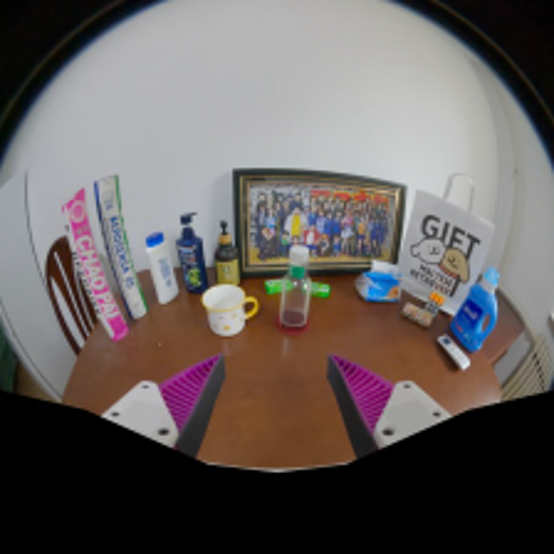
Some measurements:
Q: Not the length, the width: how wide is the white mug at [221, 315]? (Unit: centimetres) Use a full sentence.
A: The span of the white mug at [221, 315] from edge to edge is 11.0 centimetres.
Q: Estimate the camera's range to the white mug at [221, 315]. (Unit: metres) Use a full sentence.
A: From the viewpoint of this photo, the white mug at [221, 315] is 0.448 metres away.
